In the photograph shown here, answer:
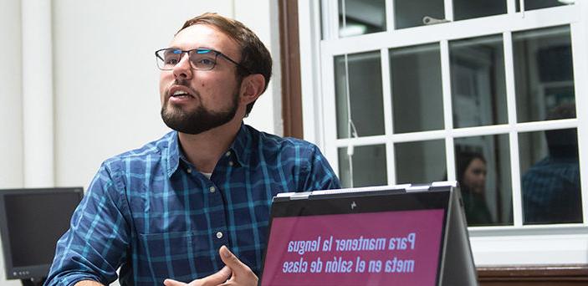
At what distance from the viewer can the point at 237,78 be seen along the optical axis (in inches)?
72.6

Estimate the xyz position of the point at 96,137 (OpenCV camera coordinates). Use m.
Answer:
(-0.85, -0.02, 3.46)

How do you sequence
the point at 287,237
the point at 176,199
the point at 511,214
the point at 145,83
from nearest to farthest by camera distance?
1. the point at 287,237
2. the point at 176,199
3. the point at 511,214
4. the point at 145,83

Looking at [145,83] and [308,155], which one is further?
[145,83]

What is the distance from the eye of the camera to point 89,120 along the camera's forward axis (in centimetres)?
348

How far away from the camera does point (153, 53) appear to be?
3322 mm

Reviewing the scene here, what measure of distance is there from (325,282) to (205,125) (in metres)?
0.70

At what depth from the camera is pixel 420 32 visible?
2836 mm

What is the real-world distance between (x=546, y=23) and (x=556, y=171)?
479 millimetres

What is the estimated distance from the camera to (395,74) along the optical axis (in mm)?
2914

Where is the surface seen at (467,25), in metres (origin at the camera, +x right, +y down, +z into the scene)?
(0.60, -0.40, 2.75)

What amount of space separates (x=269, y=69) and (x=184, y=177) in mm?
377

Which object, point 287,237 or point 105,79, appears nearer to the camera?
point 287,237

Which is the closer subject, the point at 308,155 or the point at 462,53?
the point at 308,155

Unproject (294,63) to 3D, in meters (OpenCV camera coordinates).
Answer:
(0.00, -0.30, 3.01)

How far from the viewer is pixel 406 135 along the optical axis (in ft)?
9.34

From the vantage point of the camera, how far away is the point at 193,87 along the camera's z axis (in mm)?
1757

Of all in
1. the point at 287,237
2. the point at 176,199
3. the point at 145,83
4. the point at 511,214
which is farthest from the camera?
the point at 145,83

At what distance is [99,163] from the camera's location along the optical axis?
3.46 m

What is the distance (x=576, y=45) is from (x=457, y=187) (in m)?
1.63

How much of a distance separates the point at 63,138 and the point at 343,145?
1.34m

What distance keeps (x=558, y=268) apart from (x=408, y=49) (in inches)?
36.5

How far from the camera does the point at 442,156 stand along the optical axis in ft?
9.13
